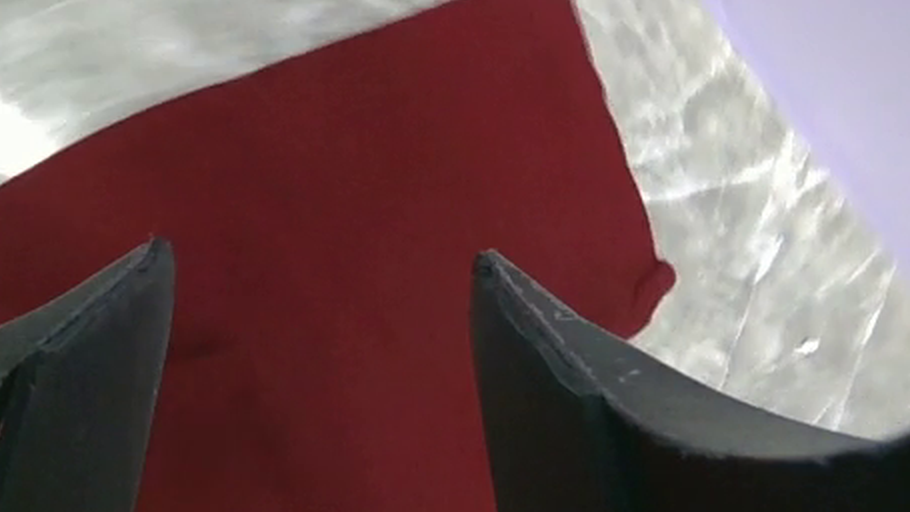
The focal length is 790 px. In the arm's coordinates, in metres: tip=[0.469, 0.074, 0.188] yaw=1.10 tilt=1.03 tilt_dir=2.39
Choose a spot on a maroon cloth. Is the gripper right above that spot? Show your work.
Maroon cloth: pixel (329, 189)
Going straight down, the gripper lands at: (148, 251)
Gap right in the picture ≈ 0.074 m
Gap up in the picture ≈ 0.027 m
Picture right, in the arm's axes = (cos(yaw), sin(yaw)) = (cos(1.10), sin(1.10)) = (0.454, 0.891)
Picture up, in the arm's axes = (-sin(yaw), cos(yaw)) = (-0.891, 0.454)
Move = gap right · picture right + gap up · picture up = 0.074 · (0.454, 0.891) + 0.027 · (-0.891, 0.454) = (0.010, 0.078) m
Goal = tip + move = (0.469, 0.074) + (0.010, 0.078) = (0.479, 0.152) m
Length of the move = √(0.010² + 0.078²) = 0.079 m
Lined up (within 0.02 m)? 0.079 ≥ 0.02, so no
